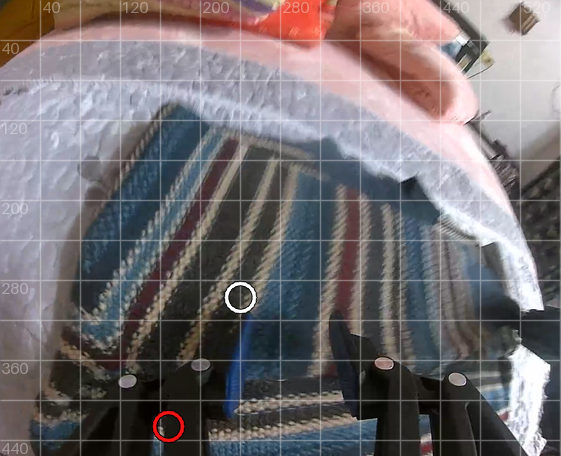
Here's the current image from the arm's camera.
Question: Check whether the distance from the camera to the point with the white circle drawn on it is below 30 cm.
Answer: Yes.

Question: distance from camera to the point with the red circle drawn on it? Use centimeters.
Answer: About 4.1 cm.

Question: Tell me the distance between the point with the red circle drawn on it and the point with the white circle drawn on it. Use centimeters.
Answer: About 9.3 cm.

